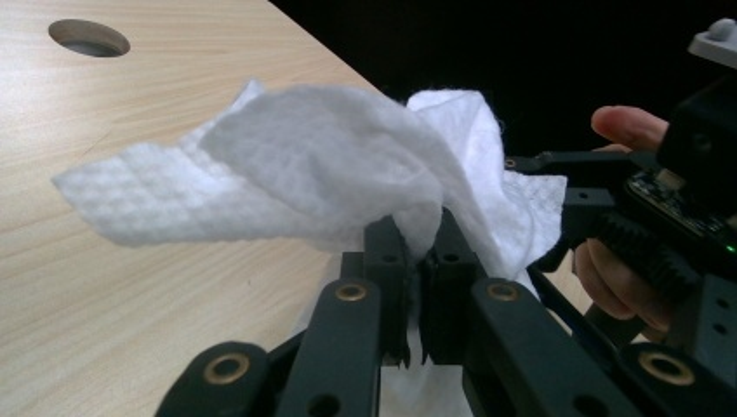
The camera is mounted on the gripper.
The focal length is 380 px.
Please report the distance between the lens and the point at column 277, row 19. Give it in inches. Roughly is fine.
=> 18 inches, roughly.
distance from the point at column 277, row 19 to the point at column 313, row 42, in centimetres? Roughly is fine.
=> 5 centimetres or so.
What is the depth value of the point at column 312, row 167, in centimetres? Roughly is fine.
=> Around 9 centimetres.
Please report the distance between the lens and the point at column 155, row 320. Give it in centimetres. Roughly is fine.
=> It's about 18 centimetres away.
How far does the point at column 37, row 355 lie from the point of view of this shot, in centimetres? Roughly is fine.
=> Looks like 15 centimetres.
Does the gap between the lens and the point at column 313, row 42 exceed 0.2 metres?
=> Yes
